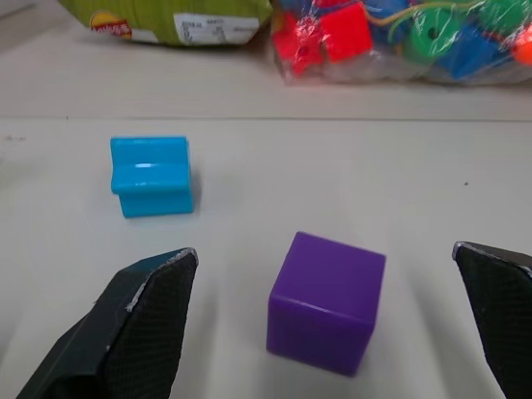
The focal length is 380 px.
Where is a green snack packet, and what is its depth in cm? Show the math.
Pixel: (164, 17)
Endpoints: (81, 23), (266, 23)
Apparent size = 266 - 81 = 185 px
Physical size ~ 14.6 cm
Depth = focal length * physical size / apparent size = 380 * 14.6 / 185 = 30.0 cm
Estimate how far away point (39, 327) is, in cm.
11.6
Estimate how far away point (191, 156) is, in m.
0.196
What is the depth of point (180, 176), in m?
0.154
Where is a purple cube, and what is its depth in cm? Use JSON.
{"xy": [326, 302], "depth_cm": 10.1}
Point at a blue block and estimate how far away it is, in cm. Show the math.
Pixel: (152, 176)
Endpoints: (111, 178), (190, 175)
Apparent size = sqrt((190 - 111)**2 + (178 - 175)**2) = 79 px
Physical size ~ 3.1 cm
Depth = focal length * physical size / apparent size = 380 * 3.1 / 79 = 14.9 cm
